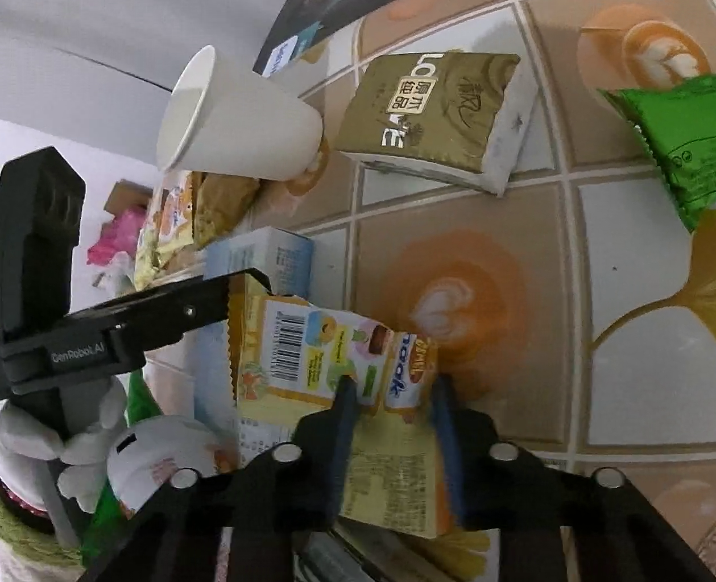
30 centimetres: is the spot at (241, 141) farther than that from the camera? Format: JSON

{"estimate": false}

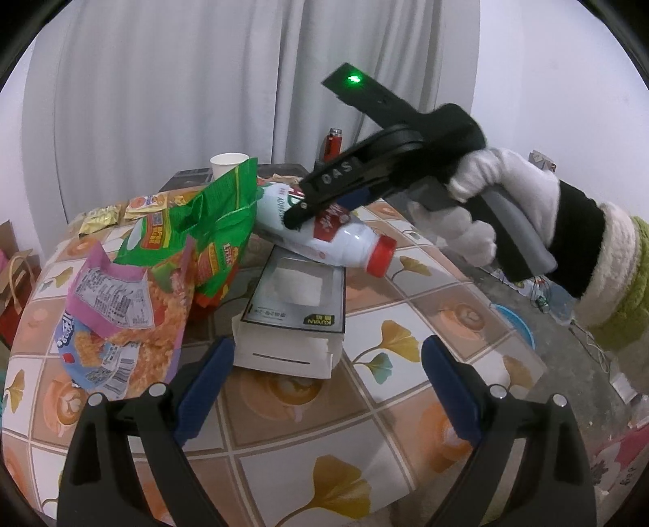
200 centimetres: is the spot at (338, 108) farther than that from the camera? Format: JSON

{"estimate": false}

